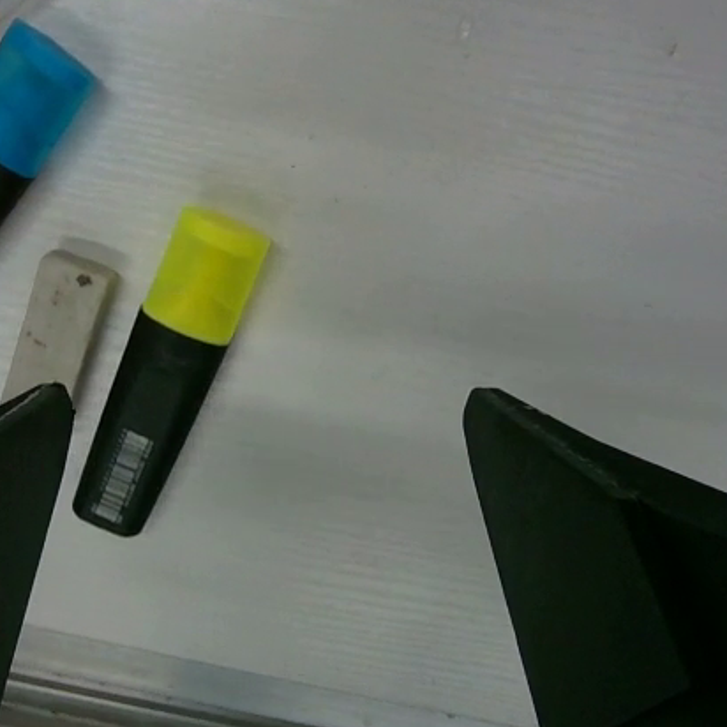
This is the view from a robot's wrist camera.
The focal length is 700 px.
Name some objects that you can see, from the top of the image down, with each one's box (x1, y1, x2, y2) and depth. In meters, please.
- yellow highlighter: [72, 206, 270, 536]; 0.191 m
- white eraser: [4, 251, 118, 408]; 0.196 m

